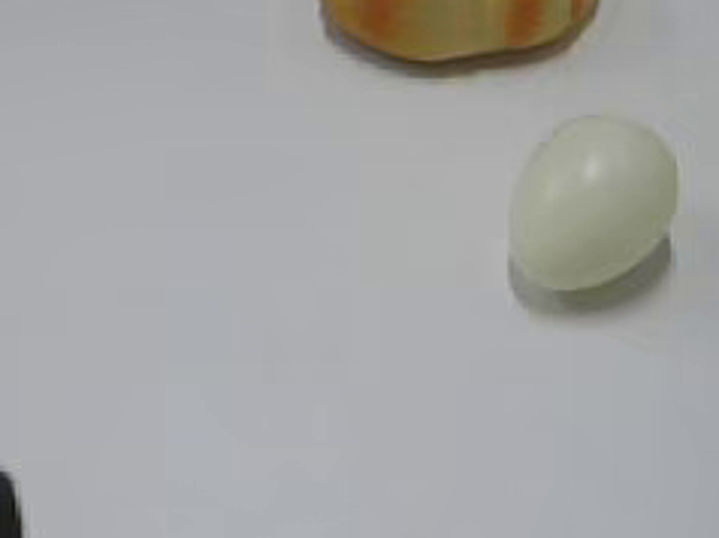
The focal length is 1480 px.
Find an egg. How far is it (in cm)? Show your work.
Position in the image: (590, 197)
Opposite edges: (595, 116), (595, 285)
Apparent size = 285 − 116 = 169 px
Physical size ≈ 5.2 cm
Distance from the camera = focal length × physical size / apparent size = 1480 × 5.2 / 169 = 45.5 cm
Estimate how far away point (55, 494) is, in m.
0.403
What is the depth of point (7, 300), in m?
0.449
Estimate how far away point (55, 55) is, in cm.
52.9
